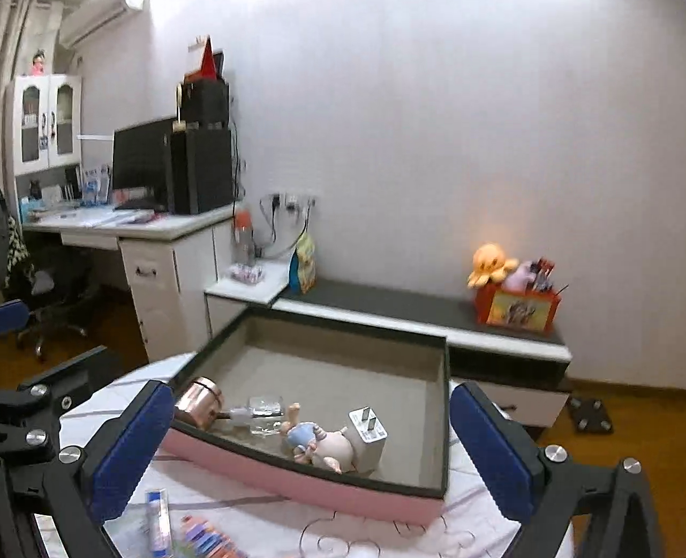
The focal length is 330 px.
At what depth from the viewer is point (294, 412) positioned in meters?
0.289

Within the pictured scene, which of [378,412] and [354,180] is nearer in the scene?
[378,412]

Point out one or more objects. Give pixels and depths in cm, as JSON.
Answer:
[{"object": "foil packet", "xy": [158, 525], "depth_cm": 17.3}, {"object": "white charger", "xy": [370, 433], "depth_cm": 26.1}, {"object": "white striped cloth", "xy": [423, 557], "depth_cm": 18.7}, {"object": "small doll", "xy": [322, 441], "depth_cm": 25.9}, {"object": "copper cup", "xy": [201, 399], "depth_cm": 29.1}]

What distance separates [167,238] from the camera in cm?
104.0

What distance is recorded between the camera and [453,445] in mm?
304

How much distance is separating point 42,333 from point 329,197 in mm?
1819

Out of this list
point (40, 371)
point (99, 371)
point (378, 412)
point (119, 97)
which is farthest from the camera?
point (119, 97)

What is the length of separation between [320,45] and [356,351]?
4.306ft

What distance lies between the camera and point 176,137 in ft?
3.616

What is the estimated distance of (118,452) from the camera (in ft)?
0.206

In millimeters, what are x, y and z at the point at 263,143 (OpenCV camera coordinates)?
(-344, -612, 1368)

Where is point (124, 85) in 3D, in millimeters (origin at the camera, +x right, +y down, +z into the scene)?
(-1283, -1208, 1426)

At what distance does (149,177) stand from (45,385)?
66.46 inches

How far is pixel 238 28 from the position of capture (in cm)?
118.6

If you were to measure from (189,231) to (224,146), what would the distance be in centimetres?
43.4

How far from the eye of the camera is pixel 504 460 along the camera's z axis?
0.076 metres

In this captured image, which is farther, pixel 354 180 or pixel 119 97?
pixel 119 97

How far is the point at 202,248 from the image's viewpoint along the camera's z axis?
121.4 centimetres
